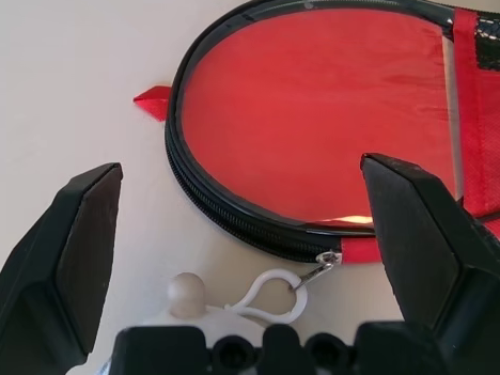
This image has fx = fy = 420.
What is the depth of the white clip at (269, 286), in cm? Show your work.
Actual size ≈ 2.3 cm
Edges: (262, 319), (274, 269)
Apparent size = sqrt((274 - 262)^2 + (319 - 269)^2) = 51 px
Depth = focal length * actual size / apparent size = 420 * 2.3 / 51 = 18.9 cm
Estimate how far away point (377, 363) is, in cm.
5.8
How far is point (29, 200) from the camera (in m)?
0.245
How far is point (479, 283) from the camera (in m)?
0.073
